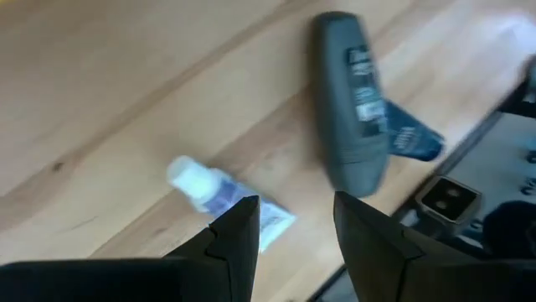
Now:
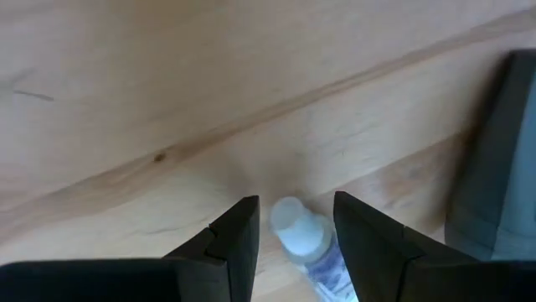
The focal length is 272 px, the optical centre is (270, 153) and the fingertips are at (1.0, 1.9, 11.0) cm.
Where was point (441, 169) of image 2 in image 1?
[302, 118]
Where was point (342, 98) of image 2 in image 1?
[199, 79]
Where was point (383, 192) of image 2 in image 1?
[262, 145]
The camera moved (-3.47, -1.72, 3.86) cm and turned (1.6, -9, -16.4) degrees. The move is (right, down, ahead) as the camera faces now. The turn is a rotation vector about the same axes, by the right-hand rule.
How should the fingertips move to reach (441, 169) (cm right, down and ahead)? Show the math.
In image 1: (302, 118)
Lens distortion: small
Corrected for the turn = (302, 118) rotated by (-1.6, 9, 16.4) degrees = (354, 142)
Parallax in x = 354 - 441 = -87 px
Pixels from centre = 354 - 270 = 84 px
Depth = (focal length · move right - pixels from centre · move ahead) / parallax = (272 · (-3.47) - 84 · 3.86) / (-87) = (-943.84 - 324.24) / (-87) = -1268.08 / (-87) = 14.6 cm
Right of the camera = (x - centre x) · depth / focal length = (441 - 270) · 14.6 / 272 = 9.2 cm
Down from the camera = (y - centre y) · depth / focal length = (169 - 153) · 14.6 / 272 = 0.9 cm
Offset = (right, down, depth) - fingertips = (9.2, 0.9, 14.6) - (1.0, 1.9, 11.0) = (8.2, -1.0, 3.6) cm
Between the fingers? no
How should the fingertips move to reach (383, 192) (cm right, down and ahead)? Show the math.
In image 1: (262, 145)
Lens distortion: small
Corrected for the turn = (262, 145) rotated by (-1.6, 9, 16.4) degrees = (306, 157)
Parallax in x = 306 - 383 = -77 px
Pixels from centre = 306 - 270 = 36 px
Depth = (focal length · move right - pixels from centre · move ahead) / parallax = (272 · (-3.47) - 36 · 3.86) / (-77) = (-943.84 - 138.96) / (-77) = -1082.8 / (-77) = 14.1 cm
Right of the camera = (x - centre x) · depth / focal length = (383 - 270) · 14.1 / 272 = 5.9 cm
Down from the camera = (y - centre y) · depth / focal length = (192 - 153) · 14.1 / 272 = 2.0 cm
Offset = (right, down, depth) - fingertips = (5.9, 2.0, 14.1) - (1.0, 1.9, 11.0) = (4.9, 0.1, 3.1) cm
Between the fingers? no
